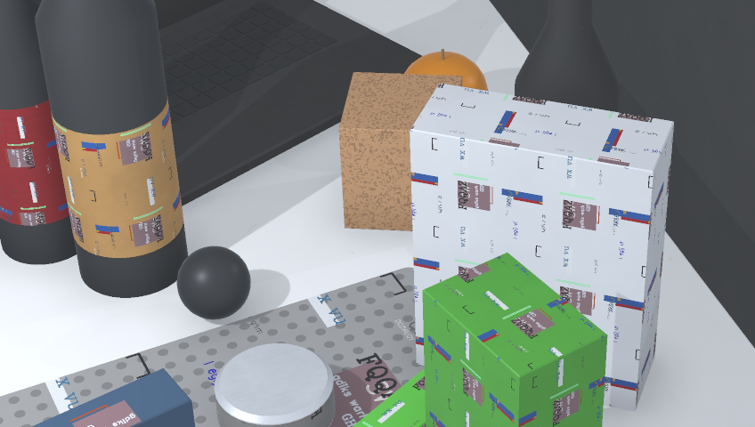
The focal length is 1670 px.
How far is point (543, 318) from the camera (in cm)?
103.5
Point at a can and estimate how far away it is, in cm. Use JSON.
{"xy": [275, 389], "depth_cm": 117.8}
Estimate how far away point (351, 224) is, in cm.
138.3
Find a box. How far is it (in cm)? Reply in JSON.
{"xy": [547, 210], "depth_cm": 112.0}
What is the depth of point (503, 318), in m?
1.04
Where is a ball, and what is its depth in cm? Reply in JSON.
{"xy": [214, 282], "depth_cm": 126.0}
